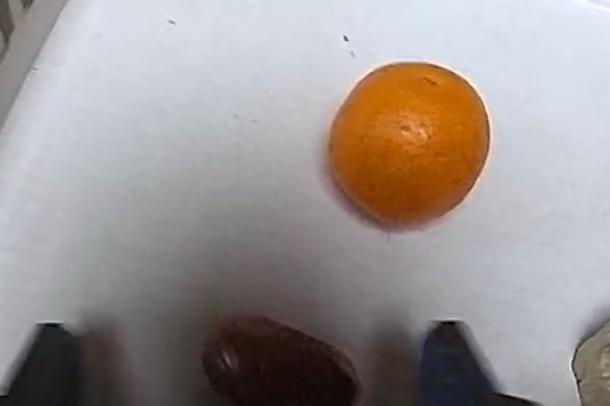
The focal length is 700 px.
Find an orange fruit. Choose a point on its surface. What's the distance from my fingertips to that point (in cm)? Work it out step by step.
Where the fingertips would meet: pixel (247, 337), depth ≈ 13.1 cm
Orange fruit: pixel (411, 135), depth ≈ 13.1 cm
Forward = object depth - fingertip depth = 13.1 - 13.1 = 0.0 cm
Right of the fingertips ≈ 3.1 cm
Down from the fingertips ≈ -3.8 cm
Distance = sqrt(forward^2 + right^2 + down^2) = sqrt(0.0^2 + 3.1^2 + (-3.8)^2) = 4.9 cm
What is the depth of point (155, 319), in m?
0.137
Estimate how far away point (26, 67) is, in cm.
15.9
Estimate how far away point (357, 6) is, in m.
0.184
